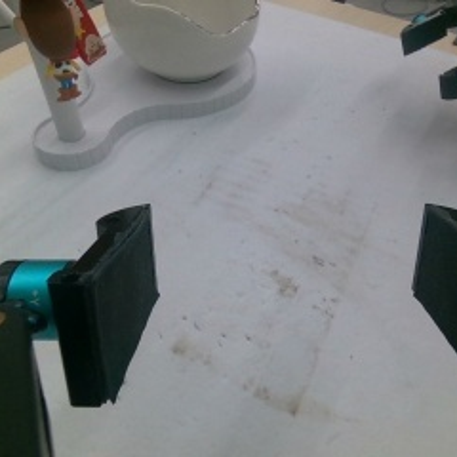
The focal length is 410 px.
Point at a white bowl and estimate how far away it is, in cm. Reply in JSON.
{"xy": [183, 37], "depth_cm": 32.6}
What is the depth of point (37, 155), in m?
0.32
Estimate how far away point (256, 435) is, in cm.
20.4
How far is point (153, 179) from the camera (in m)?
0.32
